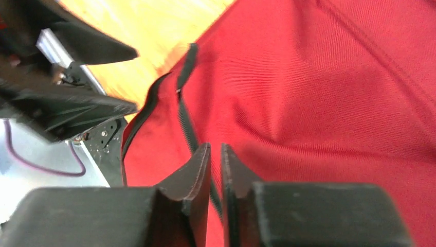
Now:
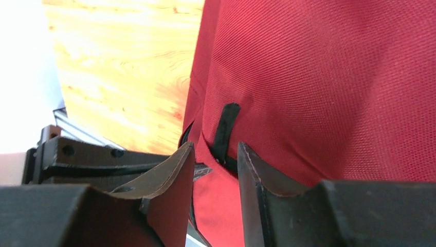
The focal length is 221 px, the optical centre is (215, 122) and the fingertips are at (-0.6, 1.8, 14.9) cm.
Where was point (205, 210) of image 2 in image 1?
[139, 149]
